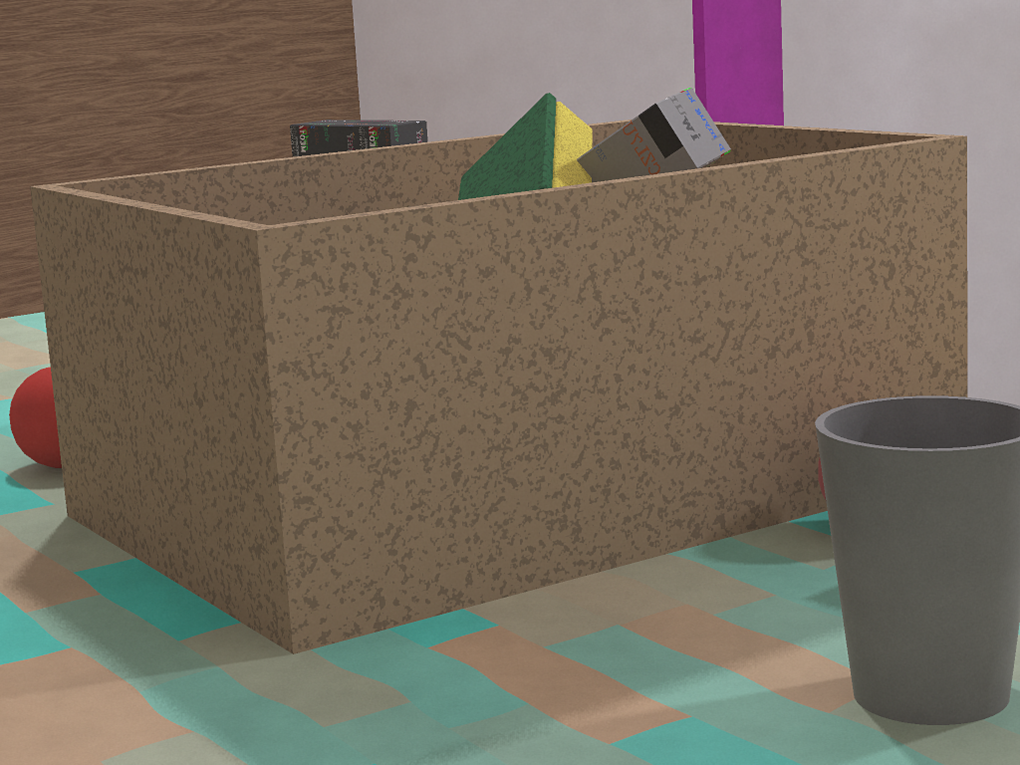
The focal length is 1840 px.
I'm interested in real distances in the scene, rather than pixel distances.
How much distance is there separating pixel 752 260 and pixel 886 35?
3537mm

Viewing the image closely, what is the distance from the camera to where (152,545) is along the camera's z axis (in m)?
0.847

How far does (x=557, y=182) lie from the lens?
33.79 inches

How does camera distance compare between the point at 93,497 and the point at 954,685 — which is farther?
the point at 93,497

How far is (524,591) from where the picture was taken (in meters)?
0.789

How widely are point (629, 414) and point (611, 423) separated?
10mm

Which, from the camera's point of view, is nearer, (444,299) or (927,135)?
(444,299)

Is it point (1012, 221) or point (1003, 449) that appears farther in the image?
point (1012, 221)

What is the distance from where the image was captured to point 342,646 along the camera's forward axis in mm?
737

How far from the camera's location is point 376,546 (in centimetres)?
74.5

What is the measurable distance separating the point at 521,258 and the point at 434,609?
150 millimetres

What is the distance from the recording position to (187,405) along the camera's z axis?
0.782m

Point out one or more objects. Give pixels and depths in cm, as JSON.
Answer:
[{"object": "cup", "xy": [926, 552], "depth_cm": 61.0}]

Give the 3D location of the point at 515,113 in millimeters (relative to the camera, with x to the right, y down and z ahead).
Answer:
(15, -716, 4882)

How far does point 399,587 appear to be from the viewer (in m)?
0.754

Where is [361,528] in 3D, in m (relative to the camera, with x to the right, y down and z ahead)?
(-0.060, 0.059, 0.740)

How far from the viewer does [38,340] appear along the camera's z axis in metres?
1.441

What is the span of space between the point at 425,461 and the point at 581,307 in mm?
96
